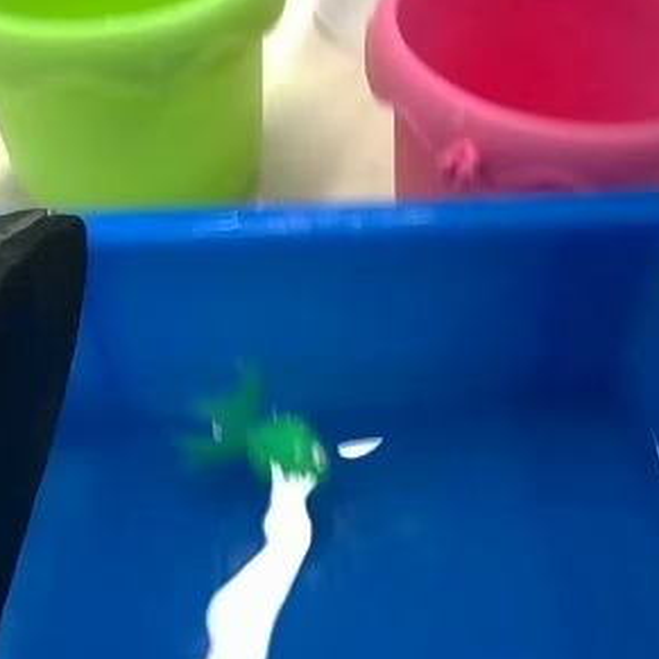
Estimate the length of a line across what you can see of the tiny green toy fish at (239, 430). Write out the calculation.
Physical size ≈ 2.8 cm
Edges: (208, 401), (289, 477)
Size in pixels = √((289 − 208)² + (477 − 401)²) = 111 px
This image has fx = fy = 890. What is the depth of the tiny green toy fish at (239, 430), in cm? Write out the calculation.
Distance from the camera = focal length × physical size / size in pixels = 890 × 2.8 / 111 = 22.5 cm
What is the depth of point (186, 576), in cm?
20.5
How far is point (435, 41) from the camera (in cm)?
28.3
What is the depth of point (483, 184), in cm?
21.4
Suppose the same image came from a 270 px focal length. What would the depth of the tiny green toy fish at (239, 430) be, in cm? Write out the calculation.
Distance from the camera = focal length × physical size / size in pixels = 270 × 2.8 / 111 = 6.8 cm
